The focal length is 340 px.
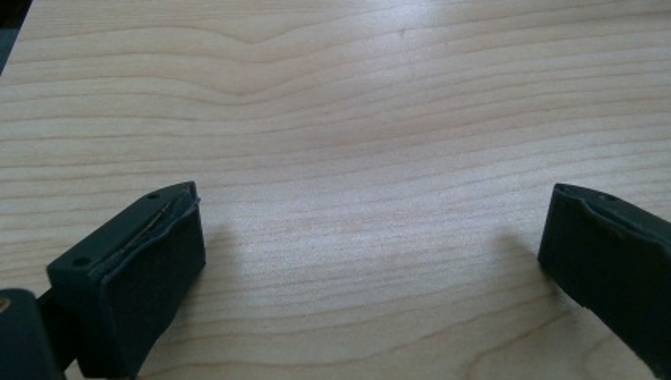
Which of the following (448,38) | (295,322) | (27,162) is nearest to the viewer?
(295,322)

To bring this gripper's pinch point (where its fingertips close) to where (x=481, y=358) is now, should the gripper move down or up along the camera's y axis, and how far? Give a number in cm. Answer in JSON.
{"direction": "down", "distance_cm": 3.6}

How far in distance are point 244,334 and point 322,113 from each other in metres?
0.073

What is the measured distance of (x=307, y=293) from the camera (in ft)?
0.310

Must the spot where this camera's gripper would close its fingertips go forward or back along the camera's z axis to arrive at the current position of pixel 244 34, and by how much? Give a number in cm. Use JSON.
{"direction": "forward", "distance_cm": 2.2}

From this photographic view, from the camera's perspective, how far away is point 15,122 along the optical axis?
0.119m

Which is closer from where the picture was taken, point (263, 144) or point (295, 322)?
point (295, 322)

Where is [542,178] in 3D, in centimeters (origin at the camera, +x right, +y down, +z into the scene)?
(6.5, -0.4, 10.8)

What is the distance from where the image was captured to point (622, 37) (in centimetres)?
13.3

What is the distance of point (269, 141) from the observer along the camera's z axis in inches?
4.51

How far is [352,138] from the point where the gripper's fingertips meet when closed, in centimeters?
2.5

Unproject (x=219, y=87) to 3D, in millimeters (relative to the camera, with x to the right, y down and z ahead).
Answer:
(-42, -37, 124)

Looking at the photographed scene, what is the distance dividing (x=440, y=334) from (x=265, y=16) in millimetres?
132

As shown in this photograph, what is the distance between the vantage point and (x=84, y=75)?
5.01 inches

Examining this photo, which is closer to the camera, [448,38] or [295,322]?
[295,322]

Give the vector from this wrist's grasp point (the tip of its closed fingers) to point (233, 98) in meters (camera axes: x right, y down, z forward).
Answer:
(-0.046, -0.040, 0.008)

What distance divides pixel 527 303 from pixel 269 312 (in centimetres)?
6.8

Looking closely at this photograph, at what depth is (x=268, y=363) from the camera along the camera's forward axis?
0.087 meters

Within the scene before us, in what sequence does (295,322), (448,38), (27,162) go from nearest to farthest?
(295,322)
(27,162)
(448,38)

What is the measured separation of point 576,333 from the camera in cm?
8.0

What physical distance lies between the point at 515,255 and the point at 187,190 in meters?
0.089

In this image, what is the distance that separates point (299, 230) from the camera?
0.334 ft

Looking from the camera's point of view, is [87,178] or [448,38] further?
[448,38]

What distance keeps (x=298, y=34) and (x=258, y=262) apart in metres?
0.090

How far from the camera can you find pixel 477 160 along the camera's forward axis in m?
0.111

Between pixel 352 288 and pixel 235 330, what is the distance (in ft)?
0.108

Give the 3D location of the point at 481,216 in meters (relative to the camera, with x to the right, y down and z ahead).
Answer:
(0.044, 0.008, 0.103)
